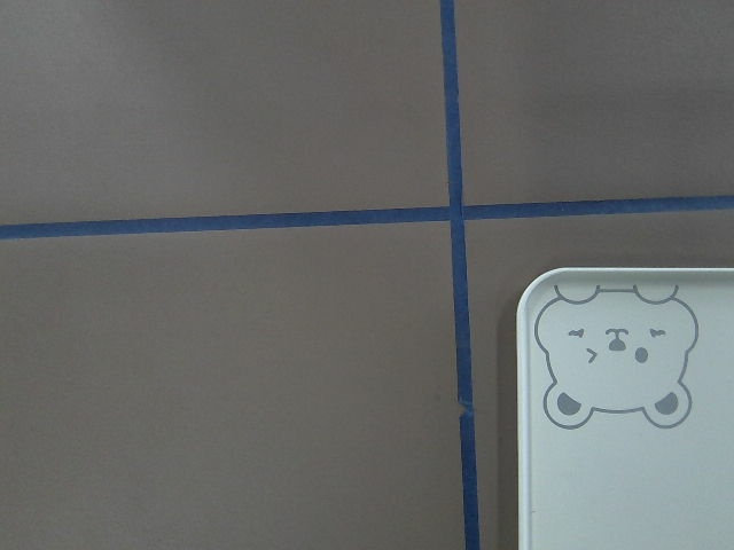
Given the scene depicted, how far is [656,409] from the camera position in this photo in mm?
368

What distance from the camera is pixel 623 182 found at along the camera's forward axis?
37.5cm

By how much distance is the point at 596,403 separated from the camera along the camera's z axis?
368 mm

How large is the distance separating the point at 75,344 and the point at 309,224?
7.28 inches

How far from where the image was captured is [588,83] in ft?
1.240

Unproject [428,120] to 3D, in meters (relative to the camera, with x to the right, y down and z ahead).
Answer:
(0.043, -0.112, 0.378)

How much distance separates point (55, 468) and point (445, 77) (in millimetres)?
388

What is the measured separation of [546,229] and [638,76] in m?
0.128

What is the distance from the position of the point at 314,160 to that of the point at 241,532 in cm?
26.4

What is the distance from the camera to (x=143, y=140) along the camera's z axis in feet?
1.246

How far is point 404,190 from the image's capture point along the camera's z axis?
37.7 centimetres

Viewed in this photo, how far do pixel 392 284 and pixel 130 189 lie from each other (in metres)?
0.198

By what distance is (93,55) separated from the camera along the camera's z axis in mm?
382

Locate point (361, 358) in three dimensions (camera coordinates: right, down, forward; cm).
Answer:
(-0.4, 5.6, 37.3)

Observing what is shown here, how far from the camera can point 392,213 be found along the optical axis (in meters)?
0.377

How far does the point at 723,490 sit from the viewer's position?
0.364 metres

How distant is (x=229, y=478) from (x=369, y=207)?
0.697 ft

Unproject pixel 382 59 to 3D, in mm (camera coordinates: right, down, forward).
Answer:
(11, -156, 380)
